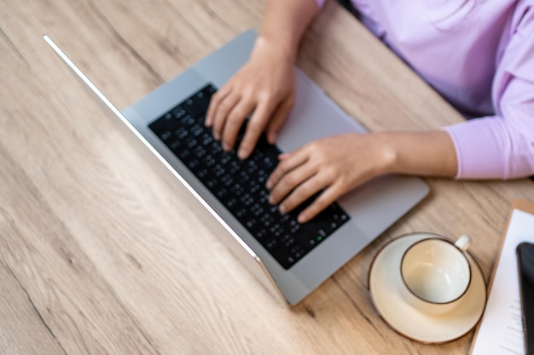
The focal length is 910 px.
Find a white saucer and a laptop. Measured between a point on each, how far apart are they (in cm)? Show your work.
White saucer: pixel (414, 316), depth ≈ 103.2 cm
Laptop: pixel (245, 180), depth ≈ 113.2 cm
Difference across the image ≈ 24.9 cm
Depth difference = 113.2 - 103.2 = 10.0 cm
Distance = √(difference across the image² + depth difference²) = √(24.9² + 10.0²) = 26.8 cm
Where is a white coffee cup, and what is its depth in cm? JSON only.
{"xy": [435, 273], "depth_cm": 103.6}
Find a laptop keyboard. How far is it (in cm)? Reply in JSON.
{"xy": [243, 181], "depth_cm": 113.0}
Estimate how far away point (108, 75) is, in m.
1.199
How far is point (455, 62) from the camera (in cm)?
121.0
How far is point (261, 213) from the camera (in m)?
1.108
